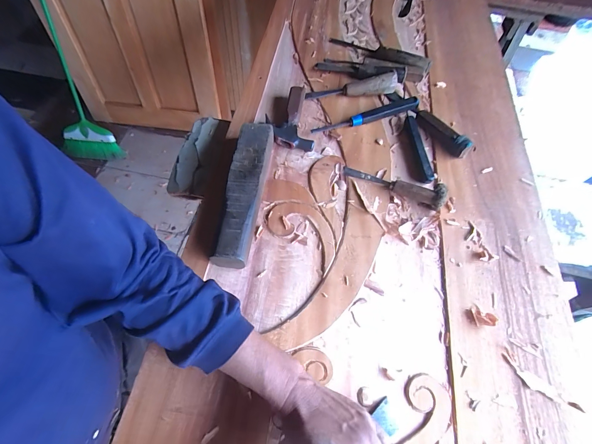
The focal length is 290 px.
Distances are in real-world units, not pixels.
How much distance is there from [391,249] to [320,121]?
11.81 inches

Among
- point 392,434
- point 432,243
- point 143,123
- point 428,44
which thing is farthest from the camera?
point 143,123

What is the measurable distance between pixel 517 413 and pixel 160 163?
1.717m

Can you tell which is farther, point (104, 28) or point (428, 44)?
point (104, 28)

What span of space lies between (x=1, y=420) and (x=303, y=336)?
0.296 meters

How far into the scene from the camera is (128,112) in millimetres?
1632

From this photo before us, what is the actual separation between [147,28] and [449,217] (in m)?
1.495

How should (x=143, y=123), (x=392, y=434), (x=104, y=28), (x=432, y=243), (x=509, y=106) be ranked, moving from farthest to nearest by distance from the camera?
(x=143, y=123) > (x=104, y=28) > (x=509, y=106) > (x=432, y=243) > (x=392, y=434)

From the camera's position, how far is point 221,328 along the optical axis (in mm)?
325

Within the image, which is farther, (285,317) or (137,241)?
(285,317)

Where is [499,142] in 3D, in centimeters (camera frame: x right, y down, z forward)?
(41.1, -15.9, 58.7)

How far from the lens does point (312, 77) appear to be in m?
0.652

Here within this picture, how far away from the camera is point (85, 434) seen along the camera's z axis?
298 millimetres

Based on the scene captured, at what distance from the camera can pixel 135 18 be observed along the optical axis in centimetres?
127.6

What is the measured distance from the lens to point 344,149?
1.809 ft

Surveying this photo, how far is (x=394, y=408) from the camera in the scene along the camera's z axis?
1.206ft

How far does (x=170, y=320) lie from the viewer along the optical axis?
31.8 cm

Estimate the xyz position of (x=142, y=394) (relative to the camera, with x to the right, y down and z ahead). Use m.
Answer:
(-0.191, 0.214, 0.363)

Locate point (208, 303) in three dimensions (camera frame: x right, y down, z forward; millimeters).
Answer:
(-99, 93, 333)

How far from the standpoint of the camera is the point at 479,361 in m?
0.396

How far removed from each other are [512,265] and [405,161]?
25.2 centimetres

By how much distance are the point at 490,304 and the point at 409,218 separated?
0.569 feet

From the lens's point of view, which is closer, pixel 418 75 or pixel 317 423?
pixel 317 423
